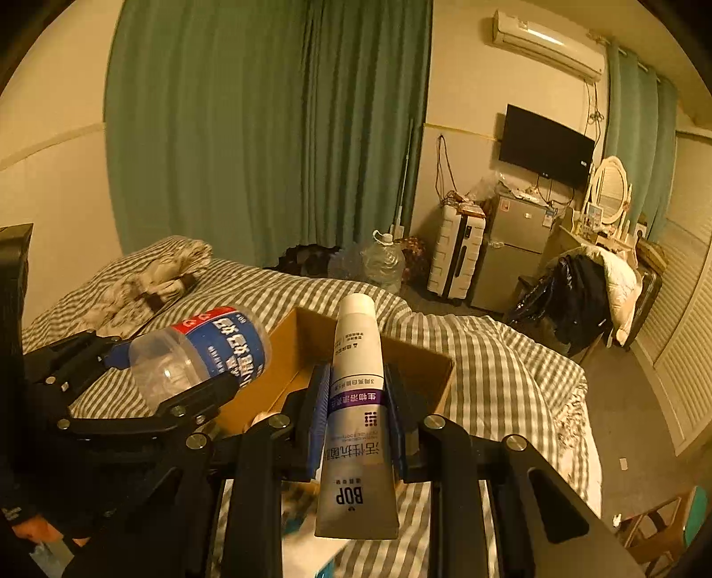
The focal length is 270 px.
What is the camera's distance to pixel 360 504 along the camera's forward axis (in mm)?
68

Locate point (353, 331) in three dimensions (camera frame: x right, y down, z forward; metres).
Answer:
(-0.001, 0.016, 0.132)

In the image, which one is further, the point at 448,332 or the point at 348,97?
the point at 348,97

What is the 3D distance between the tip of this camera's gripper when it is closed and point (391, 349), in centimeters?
19.4

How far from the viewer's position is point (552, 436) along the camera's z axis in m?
0.250

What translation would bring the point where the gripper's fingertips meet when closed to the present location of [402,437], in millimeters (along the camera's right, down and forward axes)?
(13, 5, -56)

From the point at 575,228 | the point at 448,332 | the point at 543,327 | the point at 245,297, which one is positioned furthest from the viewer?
the point at 575,228

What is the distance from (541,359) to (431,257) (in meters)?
1.513

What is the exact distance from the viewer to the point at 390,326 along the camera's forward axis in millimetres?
460

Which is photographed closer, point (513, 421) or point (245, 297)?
point (513, 421)

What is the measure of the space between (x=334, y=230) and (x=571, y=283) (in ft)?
6.138

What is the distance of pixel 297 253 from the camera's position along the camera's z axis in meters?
2.192

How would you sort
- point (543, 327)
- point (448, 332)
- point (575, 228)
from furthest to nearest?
point (575, 228), point (543, 327), point (448, 332)

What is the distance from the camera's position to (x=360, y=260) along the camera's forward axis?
5.847 feet

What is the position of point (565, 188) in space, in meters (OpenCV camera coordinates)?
(1.553, -0.813, 1.466)

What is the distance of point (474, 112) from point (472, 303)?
137.6cm

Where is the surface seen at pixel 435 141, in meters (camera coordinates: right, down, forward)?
(0.577, -1.129, 1.690)

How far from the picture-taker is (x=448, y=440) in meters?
0.066

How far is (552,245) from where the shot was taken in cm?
157.4

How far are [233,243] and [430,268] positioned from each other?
123.8 cm

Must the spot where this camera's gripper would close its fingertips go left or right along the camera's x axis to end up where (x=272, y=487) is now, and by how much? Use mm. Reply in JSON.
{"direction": "left", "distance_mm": 21}

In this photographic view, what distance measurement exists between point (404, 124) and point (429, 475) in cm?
216.4

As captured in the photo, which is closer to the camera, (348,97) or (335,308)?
(335,308)

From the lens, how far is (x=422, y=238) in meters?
2.084

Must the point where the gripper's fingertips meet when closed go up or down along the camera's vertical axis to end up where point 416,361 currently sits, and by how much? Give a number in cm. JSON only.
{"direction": "down", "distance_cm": 3.8}

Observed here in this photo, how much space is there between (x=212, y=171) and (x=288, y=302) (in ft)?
3.614

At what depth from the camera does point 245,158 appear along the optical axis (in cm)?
136.4
